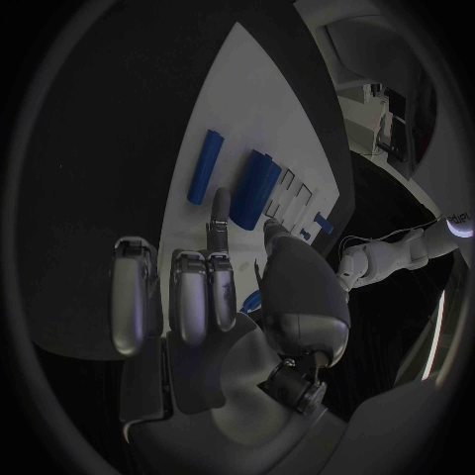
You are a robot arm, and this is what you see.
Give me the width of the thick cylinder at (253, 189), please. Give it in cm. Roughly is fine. approximately 3cm
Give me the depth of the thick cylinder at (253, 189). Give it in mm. approximately 119mm
